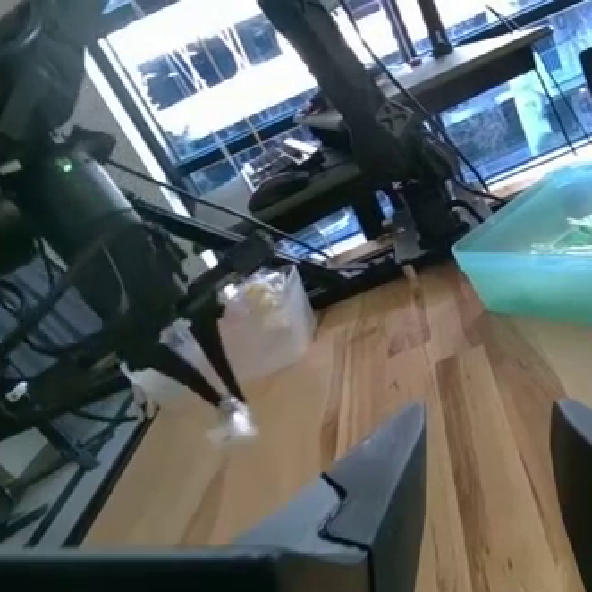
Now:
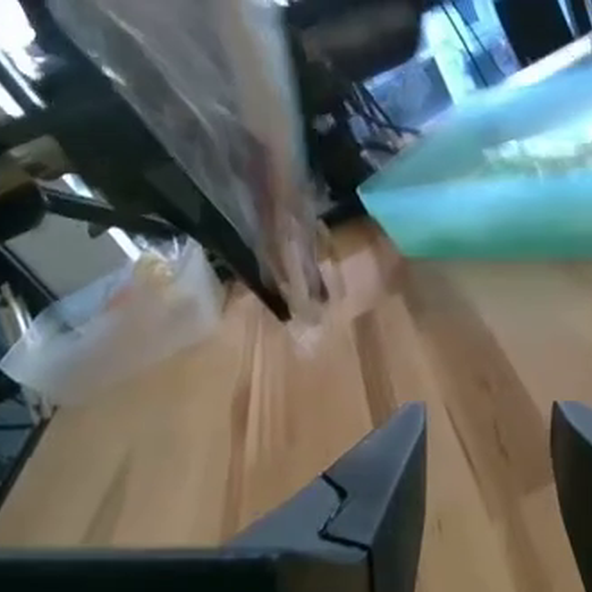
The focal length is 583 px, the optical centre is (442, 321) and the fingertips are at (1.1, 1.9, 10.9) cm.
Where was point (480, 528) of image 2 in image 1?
[546, 570]
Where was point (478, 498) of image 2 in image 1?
[545, 541]
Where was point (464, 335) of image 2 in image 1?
[539, 391]
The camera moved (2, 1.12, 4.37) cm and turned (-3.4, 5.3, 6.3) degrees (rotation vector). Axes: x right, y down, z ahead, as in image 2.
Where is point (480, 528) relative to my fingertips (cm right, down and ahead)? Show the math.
Match in image 1: (546, 570)
Lens distortion: small
Without the rotation = (546, 570) rotated by (3.4, -5.3, -6.3) degrees = (513, 518)
Parallax in x = 513 - 480 = 33 px
Pixels from centre = 513 - 442 = 71 px
Depth = (focal length · move right - pixels from centre · move ahead) / parallax = (583 · 2 - 71 · 4.37) / 33 = (1166 - 310.27) / 33 = 855.73 / 33 = 25.9 cm
Right of the camera = (x - centre x) · depth / focal length = (480 - 442) · 25.9 / 583 = 1.7 cm
Down from the camera = (y - centre y) · depth / focal length = (528 - 321) · 25.9 / 583 = 9.2 cm
From the fingertips = (right, down, depth) - fingertips = (1.7, 9.2, 25.9) - (1.1, 1.9, 10.9) = (0.6, 7.3, 15.0) cm
Would the fingertips close on that exact spot? no
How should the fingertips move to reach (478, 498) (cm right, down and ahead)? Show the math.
Match in image 1: (545, 541)
Lens distortion: small
Without the rotation = (545, 541) rotated by (3.4, -5.3, -6.3) degrees = (510, 490)
Parallax in x = 510 - 478 = 32 px
Pixels from centre = 510 - 442 = 68 px
Depth = (focal length · move right - pixels from centre · move ahead) / parallax = (583 · 2 - 68 · 4.37) / 32 = (1166 - 297.16) / 32 = 868.84 / 32 = 27.2 cm
Right of the camera = (x - centre x) · depth / focal length = (478 - 442) · 27.2 / 583 = 1.7 cm
Down from the camera = (y - centre y) · depth / focal length = (498 - 321) · 27.2 / 583 = 8.3 cm
From the fingertips = (right, down, depth) - fingertips = (1.7, 8.3, 27.2) - (1.1, 1.9, 10.9) = (0.6, 6.4, 16.3) cm
Would the fingertips close on that exact spot? no
